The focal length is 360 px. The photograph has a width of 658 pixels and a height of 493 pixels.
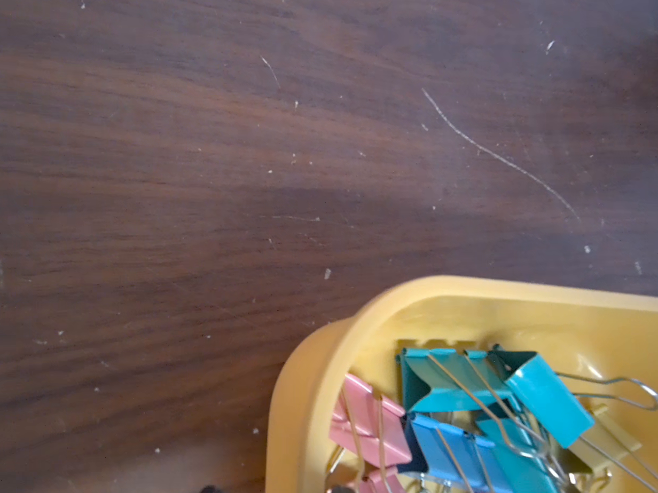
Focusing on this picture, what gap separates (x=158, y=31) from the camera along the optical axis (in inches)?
6.05

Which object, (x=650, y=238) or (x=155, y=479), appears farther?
(x=650, y=238)

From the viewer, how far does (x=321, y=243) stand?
0.568 feet

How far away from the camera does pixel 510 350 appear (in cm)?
19.5

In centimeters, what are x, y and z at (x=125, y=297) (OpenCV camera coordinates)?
(-7.8, 1.8, 12.6)

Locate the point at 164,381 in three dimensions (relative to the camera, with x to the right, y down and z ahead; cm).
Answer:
(-6.4, 4.9, 12.6)

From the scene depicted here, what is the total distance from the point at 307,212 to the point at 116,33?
0.10 meters

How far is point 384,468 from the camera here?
14.3 cm

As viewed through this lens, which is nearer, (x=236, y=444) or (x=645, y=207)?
(x=236, y=444)

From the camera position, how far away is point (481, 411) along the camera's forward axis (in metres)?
0.18

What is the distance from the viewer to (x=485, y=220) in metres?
0.23

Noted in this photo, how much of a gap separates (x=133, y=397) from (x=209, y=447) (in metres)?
0.04

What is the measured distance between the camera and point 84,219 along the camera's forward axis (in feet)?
0.41

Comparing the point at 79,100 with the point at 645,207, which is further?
the point at 645,207

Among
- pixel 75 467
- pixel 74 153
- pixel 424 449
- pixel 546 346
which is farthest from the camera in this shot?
pixel 546 346

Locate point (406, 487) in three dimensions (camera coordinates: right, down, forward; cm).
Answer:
(3.3, 9.9, 15.4)

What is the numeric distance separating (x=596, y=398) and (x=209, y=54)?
26.5cm

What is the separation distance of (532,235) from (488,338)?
9.6 cm

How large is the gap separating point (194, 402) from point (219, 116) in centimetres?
11.5

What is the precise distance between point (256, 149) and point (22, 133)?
9.0 cm

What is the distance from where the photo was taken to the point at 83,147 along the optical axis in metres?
0.13

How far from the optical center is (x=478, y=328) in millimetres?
168

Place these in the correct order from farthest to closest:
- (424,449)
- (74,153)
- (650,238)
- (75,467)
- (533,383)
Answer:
(650,238) > (533,383) > (424,449) > (74,153) > (75,467)
